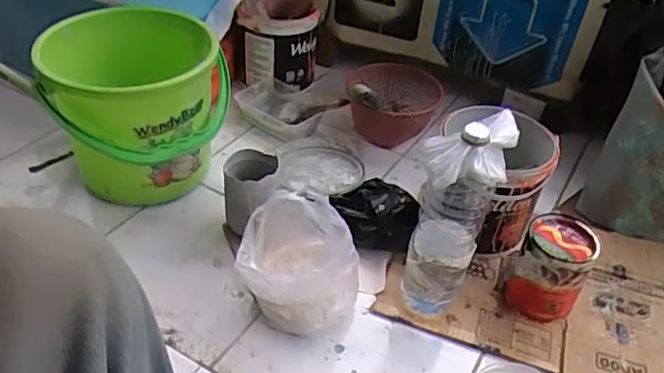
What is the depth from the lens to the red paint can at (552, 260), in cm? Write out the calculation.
Opposite edges: (575, 218), (526, 316)
Real span across the line of sight ≈ 16.2 cm
Span in pixels = √((575 - 526)² + (316 - 218)²) = 110 px
Focal length ≈ 590 px
Depth = focal length × real span / span in pixels = 590 × 16.2 / 110 = 86.9 cm
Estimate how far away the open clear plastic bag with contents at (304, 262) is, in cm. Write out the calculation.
Opposite edges: (294, 191), (294, 334)
Real span across the line of sight ≈ 19.8 cm
Span in pixels = 334 - 191 = 143 px
Depth = focal length × real span / span in pixels = 590 × 19.8 / 143 = 81.7 cm
